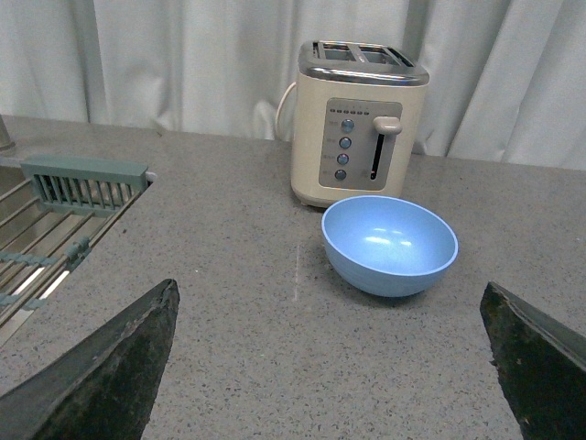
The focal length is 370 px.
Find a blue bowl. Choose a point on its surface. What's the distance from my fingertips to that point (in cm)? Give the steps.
Where the fingertips would meet: pixel (329, 291), depth ≈ 10.2 cm
Blue bowl: pixel (390, 246), depth ≈ 42.3 cm
Ahead = object depth − fingertip depth = 42.3 − 10.2 = 32.1 cm
Right of the fingertips ≈ 10.3 cm
Down from the fingertips ≈ 0.5 cm
Straight-line distance = √(ahead² + right² + down²) = √(32.1² + 10.3² + 0.5²) = 33.7 cm
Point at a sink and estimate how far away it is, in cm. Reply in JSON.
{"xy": [22, 274], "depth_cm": 48.1}
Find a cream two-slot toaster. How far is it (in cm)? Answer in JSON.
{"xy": [359, 137], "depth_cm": 42.4}
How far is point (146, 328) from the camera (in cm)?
8.0
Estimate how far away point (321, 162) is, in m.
0.444
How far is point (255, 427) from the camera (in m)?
0.252
